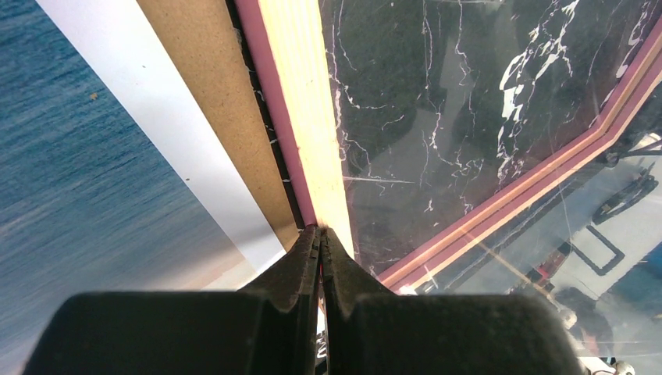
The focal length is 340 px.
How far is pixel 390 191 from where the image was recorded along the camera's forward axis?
0.645ft

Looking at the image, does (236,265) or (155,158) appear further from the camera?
(236,265)

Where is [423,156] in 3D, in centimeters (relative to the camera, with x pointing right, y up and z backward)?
(5.6, 2.0, -19.3)

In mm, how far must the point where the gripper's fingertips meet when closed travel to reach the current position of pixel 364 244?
78

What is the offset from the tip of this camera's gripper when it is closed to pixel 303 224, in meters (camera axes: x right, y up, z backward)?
(-0.008, 0.002, -0.013)

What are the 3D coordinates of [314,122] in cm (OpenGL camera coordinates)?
(-0.3, 2.1, -10.4)

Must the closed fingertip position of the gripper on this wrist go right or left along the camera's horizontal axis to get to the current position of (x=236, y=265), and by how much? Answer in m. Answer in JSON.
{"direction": "left", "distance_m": 0.038}

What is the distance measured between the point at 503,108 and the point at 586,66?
88 millimetres

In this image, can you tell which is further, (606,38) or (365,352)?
(606,38)

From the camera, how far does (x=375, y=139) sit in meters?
0.159

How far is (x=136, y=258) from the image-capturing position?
0.119 meters

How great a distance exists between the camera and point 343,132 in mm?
144

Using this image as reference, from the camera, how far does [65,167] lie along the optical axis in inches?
3.45

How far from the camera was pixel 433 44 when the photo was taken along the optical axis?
14.0 cm

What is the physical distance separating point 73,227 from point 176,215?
29mm

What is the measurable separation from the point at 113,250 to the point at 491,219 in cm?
30.7

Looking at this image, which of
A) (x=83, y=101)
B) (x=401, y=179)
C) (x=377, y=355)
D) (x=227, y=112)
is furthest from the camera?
(x=401, y=179)

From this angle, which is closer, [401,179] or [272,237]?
[272,237]

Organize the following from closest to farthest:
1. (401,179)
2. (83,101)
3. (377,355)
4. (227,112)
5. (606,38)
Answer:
(377,355), (83,101), (227,112), (401,179), (606,38)

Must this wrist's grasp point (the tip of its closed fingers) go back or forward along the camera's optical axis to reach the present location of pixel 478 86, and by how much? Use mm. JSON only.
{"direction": "forward", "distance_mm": 29}

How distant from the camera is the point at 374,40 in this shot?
0.401ft

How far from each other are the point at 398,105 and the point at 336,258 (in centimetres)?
8.4

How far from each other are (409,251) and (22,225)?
0.239 metres

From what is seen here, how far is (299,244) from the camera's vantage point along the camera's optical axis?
11.6 cm

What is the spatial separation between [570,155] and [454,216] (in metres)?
0.172

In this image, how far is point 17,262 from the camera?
0.096m

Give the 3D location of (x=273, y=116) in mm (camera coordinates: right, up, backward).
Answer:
(-16, 23, -103)
